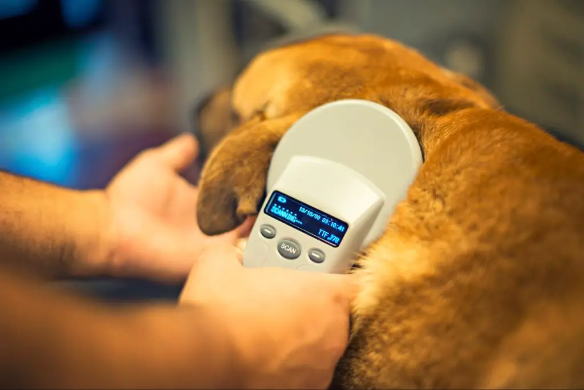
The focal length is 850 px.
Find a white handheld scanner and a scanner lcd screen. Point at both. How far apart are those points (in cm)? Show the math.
White handheld scanner: pixel (333, 188), depth ≈ 67.5 cm
Scanner lcd screen: pixel (306, 218), depth ≈ 67.8 cm
Offset across the image ≈ 3.3 cm
Depth offset = 67.8 - 67.5 = 0.3 cm
Straight-line distance = sqrt(offset across the image^2 + depth offset^2) = sqrt(3.3^2 + 0.3^2) = 3.3 cm
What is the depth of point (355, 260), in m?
0.665
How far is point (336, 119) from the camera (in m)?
0.696
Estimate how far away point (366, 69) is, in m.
0.740
